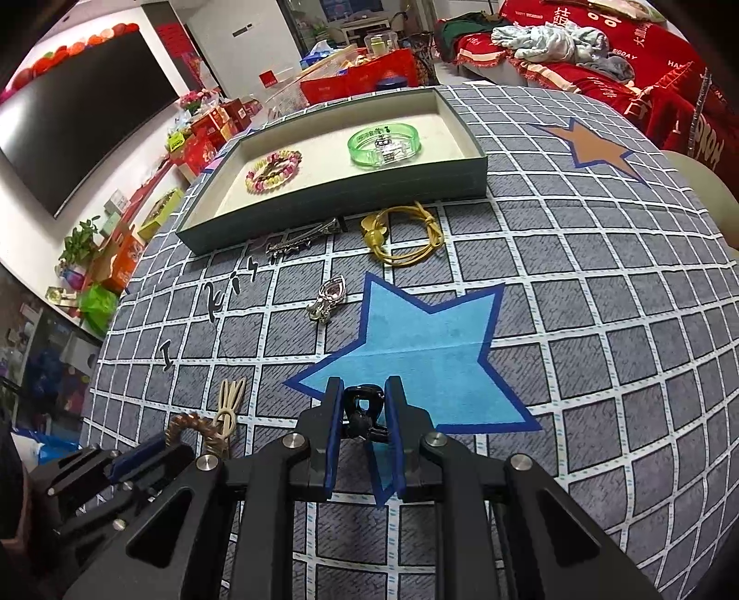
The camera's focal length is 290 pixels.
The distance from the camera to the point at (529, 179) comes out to 19.6cm.
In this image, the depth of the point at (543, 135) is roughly 22.8cm.
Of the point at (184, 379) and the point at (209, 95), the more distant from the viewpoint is the point at (209, 95).
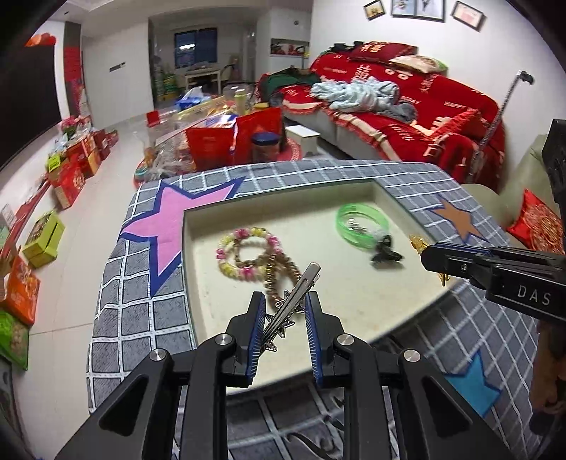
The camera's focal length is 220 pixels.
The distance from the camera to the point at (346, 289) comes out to 21.9cm.
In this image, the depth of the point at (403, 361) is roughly 6.3cm.
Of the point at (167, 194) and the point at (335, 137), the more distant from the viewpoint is the point at (335, 137).
